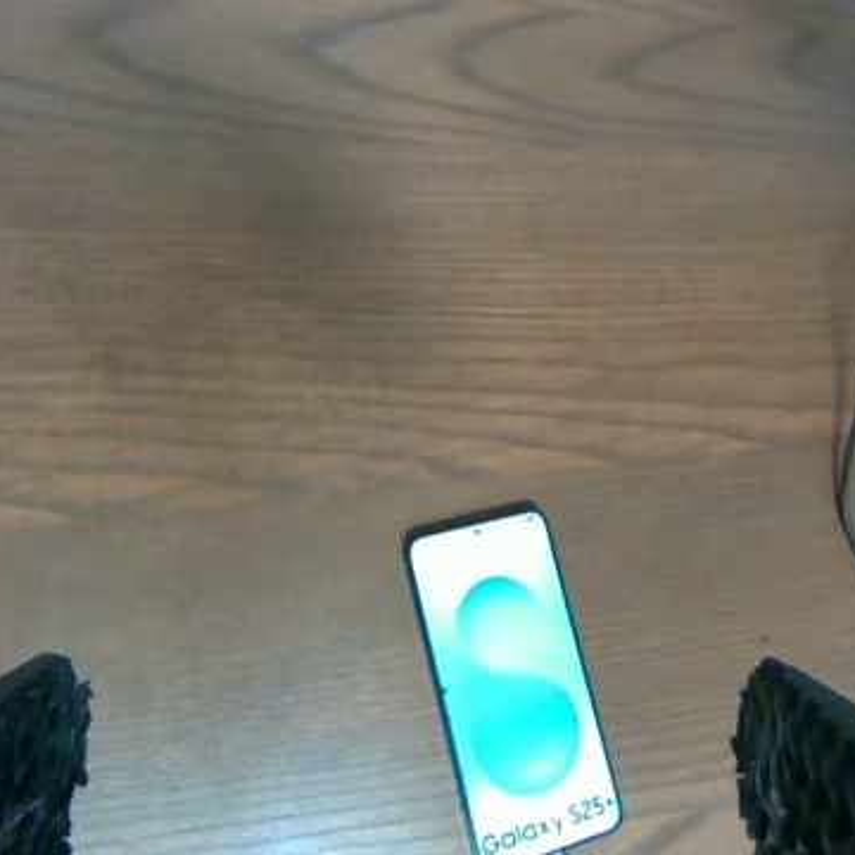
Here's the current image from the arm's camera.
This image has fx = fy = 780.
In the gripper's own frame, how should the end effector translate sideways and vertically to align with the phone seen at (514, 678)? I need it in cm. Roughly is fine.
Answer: 5 right; 20 down
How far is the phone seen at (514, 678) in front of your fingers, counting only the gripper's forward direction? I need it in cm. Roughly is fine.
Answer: 21
